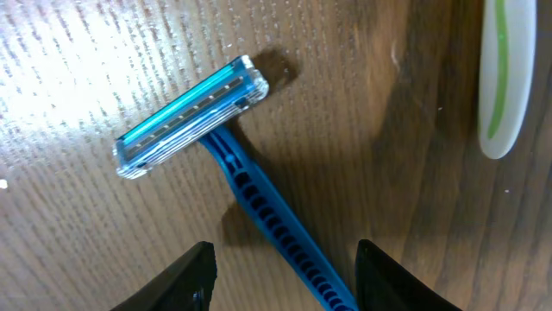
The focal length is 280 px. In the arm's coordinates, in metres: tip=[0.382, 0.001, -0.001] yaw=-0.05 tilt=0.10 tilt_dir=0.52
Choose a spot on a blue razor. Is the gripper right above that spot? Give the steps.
Blue razor: pixel (191, 119)
Going straight down, the gripper lands at: (275, 252)
Error right in the picture: about -0.021 m
Error up in the picture: about 0.049 m
Picture right, in the arm's axes = (cos(yaw), sin(yaw)) = (cos(-0.05), sin(-0.05)) = (0.999, -0.050)
Picture up, in the arm's axes = (-sin(yaw), cos(yaw)) = (0.050, 0.999)
Move = error right * picture right + error up * picture up = -0.021 * (0.999, -0.050) + 0.049 * (0.050, 0.999) = (-0.019, 0.050) m
New position = tip + move = (0.382, 0.001) + (-0.019, 0.050) = (0.363, 0.051) m
Length of the move = sqrt((-0.019)^2 + 0.050^2) = 0.053 m
Lined up (within 0.02 m)? 0.053 >= 0.02, so no
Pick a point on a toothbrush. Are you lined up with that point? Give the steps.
Toothbrush: pixel (511, 14)
Going straight down, the gripper lands at: (275, 252)
Error right in the picture: about 0.059 m
Error up in the picture: about 0.074 m
Picture right, in the arm's axes = (cos(yaw), sin(yaw)) = (cos(-0.05), sin(-0.05)) = (0.999, -0.050)
Picture up, in the arm's axes = (-sin(yaw), cos(yaw)) = (0.050, 0.999)
Move = error right * picture right + error up * picture up = 0.059 * (0.999, -0.050) + 0.074 * (0.050, 0.999) = (0.063, 0.071) m
New position = tip + move = (0.382, 0.001) + (0.063, 0.071) = (0.445, 0.072) m
Length of the move = sqrt(0.063^2 + 0.071^2) = 0.095 m
Lined up (within 0.02 m)? 0.095 >= 0.02, so no
